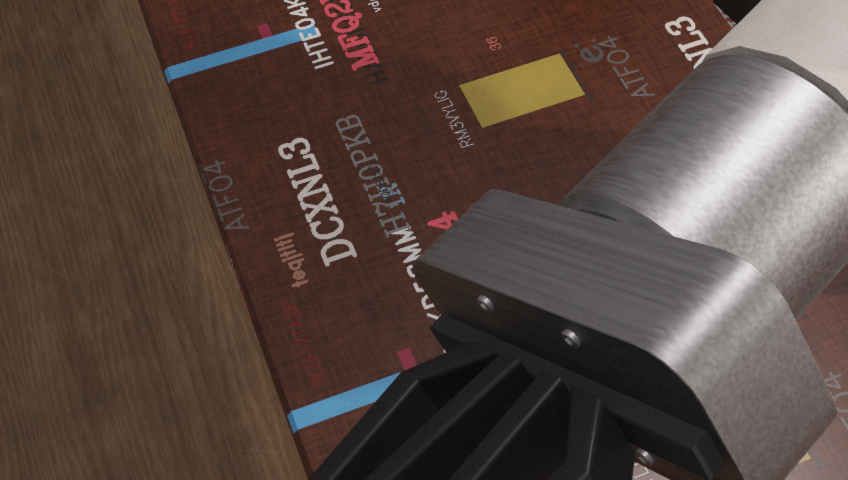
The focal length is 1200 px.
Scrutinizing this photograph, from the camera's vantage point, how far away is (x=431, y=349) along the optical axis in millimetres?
469

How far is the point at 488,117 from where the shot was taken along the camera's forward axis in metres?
0.54

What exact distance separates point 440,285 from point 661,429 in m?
0.08

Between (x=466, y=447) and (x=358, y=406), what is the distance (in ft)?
0.55

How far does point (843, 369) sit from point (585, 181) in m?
0.20

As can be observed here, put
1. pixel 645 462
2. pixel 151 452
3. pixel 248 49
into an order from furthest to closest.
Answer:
1. pixel 151 452
2. pixel 248 49
3. pixel 645 462

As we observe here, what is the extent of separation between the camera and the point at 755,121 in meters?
0.29

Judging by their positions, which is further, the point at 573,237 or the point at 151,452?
the point at 151,452

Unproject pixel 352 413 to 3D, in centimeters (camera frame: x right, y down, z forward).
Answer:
(-2.7, 6.6, 45.5)

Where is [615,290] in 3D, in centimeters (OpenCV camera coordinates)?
(4.3, 1.1, 26.8)

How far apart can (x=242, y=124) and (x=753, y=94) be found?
0.952 ft

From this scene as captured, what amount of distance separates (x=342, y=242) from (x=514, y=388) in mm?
213

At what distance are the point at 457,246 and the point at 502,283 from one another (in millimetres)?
27

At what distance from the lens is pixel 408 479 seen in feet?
0.95

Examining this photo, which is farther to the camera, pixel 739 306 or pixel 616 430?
pixel 616 430

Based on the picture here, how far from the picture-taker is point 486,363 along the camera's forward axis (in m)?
0.31

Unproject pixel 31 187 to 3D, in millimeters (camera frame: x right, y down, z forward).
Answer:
(-487, -65, 1486)

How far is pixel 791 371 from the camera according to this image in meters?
0.26

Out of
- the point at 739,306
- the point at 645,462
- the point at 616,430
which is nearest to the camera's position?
the point at 739,306

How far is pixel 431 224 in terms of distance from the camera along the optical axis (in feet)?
1.65

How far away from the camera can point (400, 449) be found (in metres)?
0.29

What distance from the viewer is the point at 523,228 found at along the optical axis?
307mm
